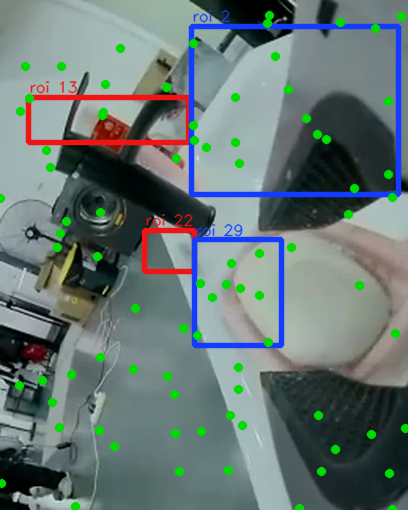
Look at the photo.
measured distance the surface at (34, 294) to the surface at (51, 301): 0.312 m
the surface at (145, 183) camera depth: 0.236 m
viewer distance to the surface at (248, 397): 0.143 m
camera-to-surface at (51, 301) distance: 3.291 m
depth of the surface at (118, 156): 0.223 m
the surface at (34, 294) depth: 3.121 m
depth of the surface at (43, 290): 2.660 m
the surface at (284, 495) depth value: 0.091 m
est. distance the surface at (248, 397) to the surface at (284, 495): 0.064 m
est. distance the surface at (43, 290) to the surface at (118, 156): 3.236 m
